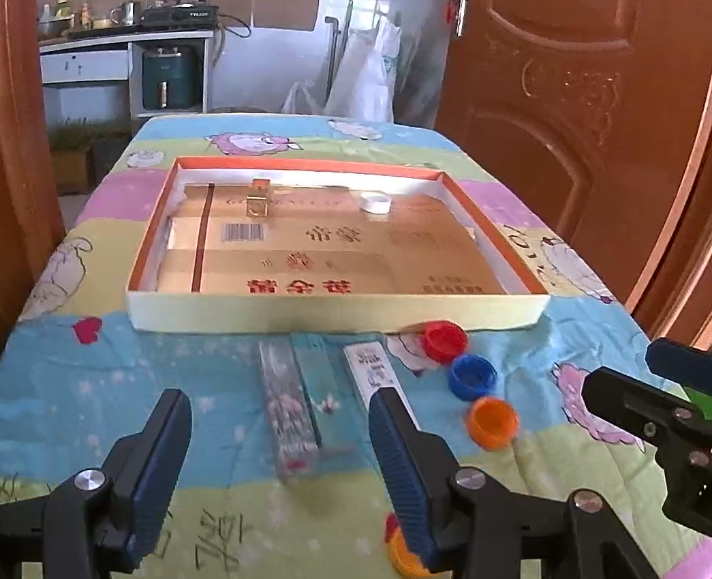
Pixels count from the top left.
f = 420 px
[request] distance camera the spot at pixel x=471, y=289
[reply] 0.34m
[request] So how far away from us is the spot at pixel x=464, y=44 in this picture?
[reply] 1.02m
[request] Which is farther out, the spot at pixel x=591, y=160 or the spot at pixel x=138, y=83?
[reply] the spot at pixel x=138, y=83
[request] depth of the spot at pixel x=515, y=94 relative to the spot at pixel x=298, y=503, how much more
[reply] 0.69m
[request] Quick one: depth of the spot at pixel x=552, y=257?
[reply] 0.43m
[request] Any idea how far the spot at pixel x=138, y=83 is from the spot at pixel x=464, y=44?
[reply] 1.33m
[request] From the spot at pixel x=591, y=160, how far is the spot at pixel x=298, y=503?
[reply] 0.78m
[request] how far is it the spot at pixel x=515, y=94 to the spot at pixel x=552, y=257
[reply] 0.63m
